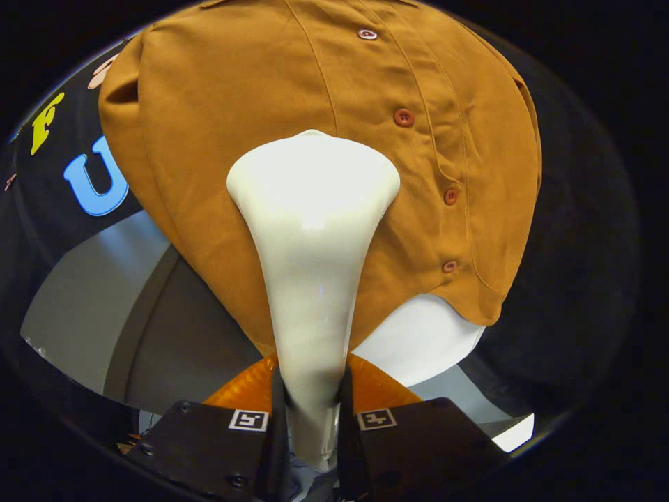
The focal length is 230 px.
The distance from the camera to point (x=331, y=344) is 104 millimetres.
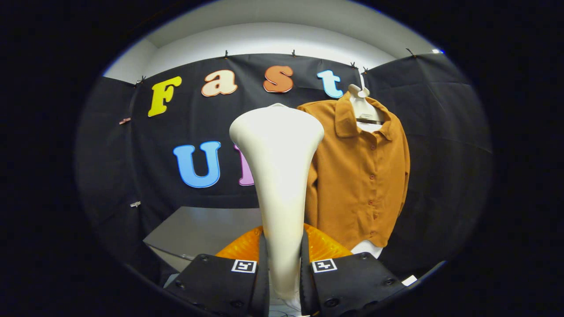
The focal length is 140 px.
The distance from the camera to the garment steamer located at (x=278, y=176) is 103 millimetres.
